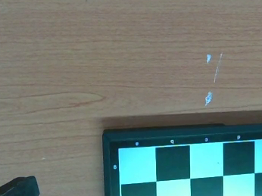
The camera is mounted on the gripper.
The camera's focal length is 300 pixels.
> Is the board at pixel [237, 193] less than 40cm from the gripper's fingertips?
Yes
